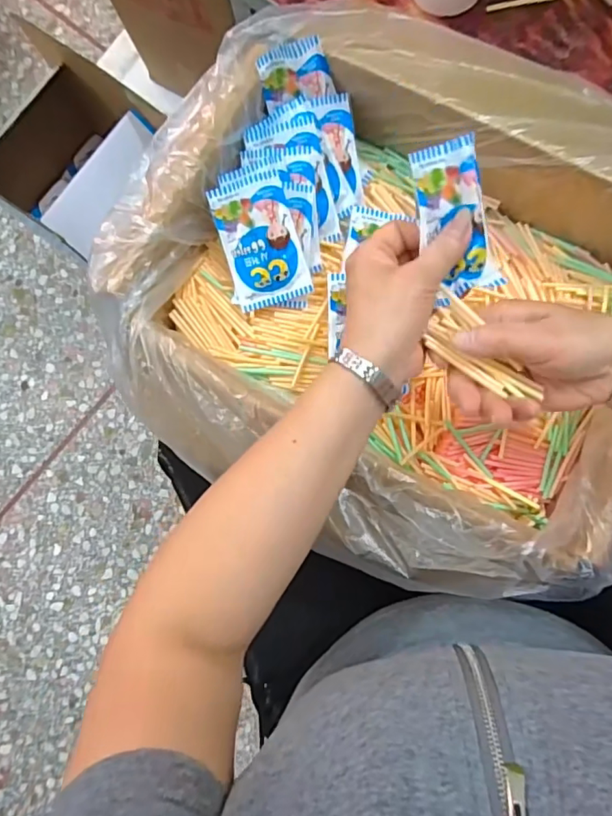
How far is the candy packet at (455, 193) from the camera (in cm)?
34.3
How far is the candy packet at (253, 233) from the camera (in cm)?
44.8
